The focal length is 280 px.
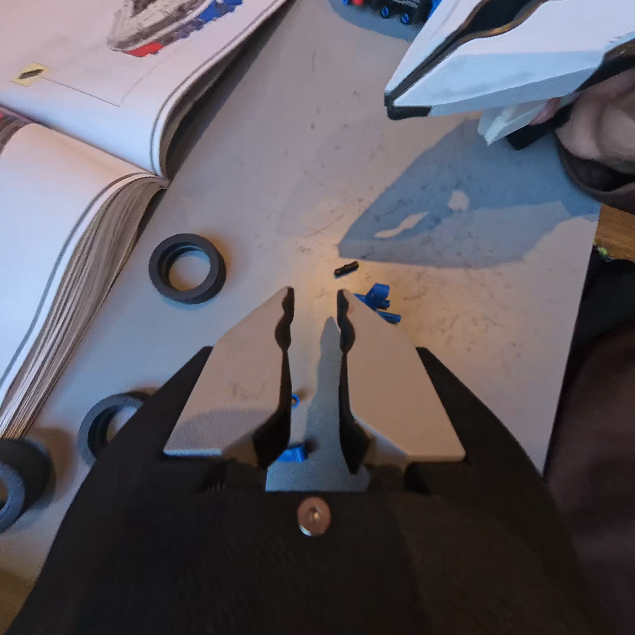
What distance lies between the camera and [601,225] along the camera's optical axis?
951 millimetres

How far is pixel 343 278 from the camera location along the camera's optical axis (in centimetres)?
18.7

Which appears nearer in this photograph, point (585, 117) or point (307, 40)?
point (585, 117)

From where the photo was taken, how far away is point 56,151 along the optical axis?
160 millimetres

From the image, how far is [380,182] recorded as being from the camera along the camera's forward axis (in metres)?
0.20

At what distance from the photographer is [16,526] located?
15.5 centimetres

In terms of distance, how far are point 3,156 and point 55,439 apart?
157 mm

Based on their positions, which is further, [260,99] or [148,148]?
[260,99]

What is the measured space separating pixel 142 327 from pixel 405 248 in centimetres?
17.7

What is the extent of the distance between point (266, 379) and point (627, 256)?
1.36 meters

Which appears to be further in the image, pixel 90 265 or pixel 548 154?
pixel 548 154

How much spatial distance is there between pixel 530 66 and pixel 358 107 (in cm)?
13.9

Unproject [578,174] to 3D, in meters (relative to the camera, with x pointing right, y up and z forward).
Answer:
(0.180, 0.099, 0.197)

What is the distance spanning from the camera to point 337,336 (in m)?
0.18

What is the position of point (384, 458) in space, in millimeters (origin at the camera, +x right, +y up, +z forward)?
(16, -33, 66)

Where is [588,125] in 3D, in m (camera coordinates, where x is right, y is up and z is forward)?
(0.161, 0.114, 0.170)

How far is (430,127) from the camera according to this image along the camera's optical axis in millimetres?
207

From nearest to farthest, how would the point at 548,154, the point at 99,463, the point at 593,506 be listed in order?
the point at 99,463 → the point at 593,506 → the point at 548,154

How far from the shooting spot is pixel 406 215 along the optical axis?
0.20 metres

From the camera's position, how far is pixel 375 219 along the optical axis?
19.4 cm

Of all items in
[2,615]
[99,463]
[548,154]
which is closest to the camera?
[99,463]

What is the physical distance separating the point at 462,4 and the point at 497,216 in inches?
5.26

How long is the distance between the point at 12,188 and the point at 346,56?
0.23m
